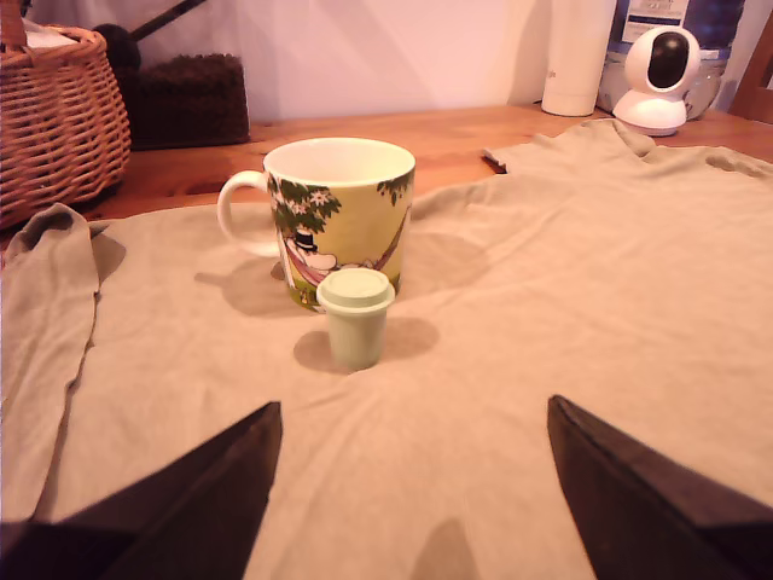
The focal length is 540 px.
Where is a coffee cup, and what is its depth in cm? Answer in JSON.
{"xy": [341, 218], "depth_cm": 27.2}
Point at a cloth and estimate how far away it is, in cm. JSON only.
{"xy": [580, 326], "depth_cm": 30.0}
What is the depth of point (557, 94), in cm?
72.6
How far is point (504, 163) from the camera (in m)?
0.522
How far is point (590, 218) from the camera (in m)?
0.428
